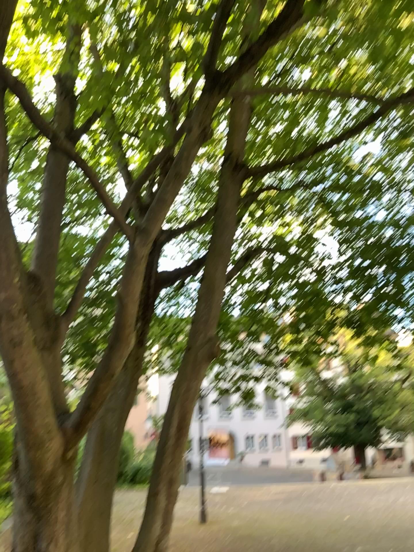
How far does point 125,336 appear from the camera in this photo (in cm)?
287

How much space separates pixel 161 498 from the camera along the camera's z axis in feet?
11.8

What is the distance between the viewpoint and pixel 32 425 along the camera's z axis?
2.97 meters

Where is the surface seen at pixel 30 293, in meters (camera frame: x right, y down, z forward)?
(-1.04, 0.14, 2.71)

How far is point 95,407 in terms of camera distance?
3.09 metres

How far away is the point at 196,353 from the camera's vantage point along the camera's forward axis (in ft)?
12.4

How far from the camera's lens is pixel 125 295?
9.33 feet

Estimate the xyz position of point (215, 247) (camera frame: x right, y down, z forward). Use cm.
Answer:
(8, -19, 398)

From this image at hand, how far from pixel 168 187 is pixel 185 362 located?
63.2 inches

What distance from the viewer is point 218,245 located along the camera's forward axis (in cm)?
398

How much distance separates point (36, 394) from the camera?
9.34ft

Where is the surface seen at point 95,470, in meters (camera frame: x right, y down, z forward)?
(-0.84, 1.51, 3.48)

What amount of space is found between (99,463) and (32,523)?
582 millimetres

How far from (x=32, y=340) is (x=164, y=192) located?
1173 millimetres

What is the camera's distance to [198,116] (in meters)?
2.72
